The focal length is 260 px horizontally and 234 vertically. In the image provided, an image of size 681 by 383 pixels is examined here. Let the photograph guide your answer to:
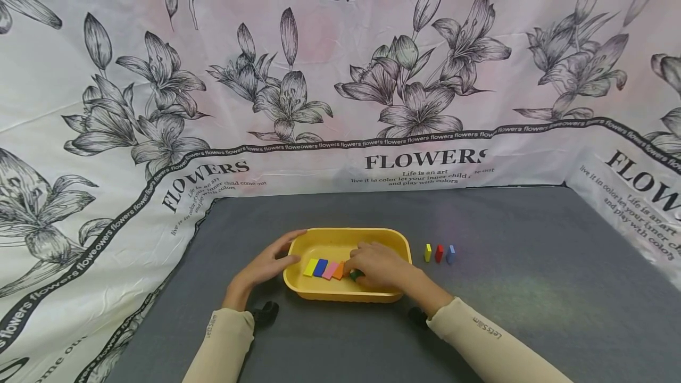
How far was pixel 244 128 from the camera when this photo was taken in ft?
2.085

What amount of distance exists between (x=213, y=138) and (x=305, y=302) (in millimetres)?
483

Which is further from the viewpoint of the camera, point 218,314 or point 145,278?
point 145,278

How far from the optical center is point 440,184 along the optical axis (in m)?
0.705

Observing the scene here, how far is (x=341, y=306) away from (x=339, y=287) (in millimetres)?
39

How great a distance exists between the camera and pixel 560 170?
2.207ft

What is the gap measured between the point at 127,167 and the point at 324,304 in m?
0.477

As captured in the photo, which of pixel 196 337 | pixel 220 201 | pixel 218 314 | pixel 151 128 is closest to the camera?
pixel 218 314

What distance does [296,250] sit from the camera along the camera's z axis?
57.4 cm

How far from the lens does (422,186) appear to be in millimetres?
714

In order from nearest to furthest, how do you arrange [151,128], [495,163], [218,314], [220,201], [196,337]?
[218,314] < [196,337] < [151,128] < [495,163] < [220,201]

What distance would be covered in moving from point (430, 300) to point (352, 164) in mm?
395

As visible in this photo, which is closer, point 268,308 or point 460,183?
point 268,308

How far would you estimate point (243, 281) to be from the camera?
18.38 inches

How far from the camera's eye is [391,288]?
438 mm

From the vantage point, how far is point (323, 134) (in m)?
0.623

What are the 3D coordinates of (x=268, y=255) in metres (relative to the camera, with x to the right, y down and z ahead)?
(-0.135, 0.142, 0.521)

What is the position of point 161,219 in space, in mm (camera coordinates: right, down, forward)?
(-370, 66, 552)

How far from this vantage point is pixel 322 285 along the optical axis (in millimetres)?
533

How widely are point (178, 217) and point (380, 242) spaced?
47.4 cm

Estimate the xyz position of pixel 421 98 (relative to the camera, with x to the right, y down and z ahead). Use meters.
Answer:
(0.183, -0.221, 0.550)

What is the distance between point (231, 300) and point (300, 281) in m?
0.144

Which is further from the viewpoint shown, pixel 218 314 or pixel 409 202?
pixel 409 202
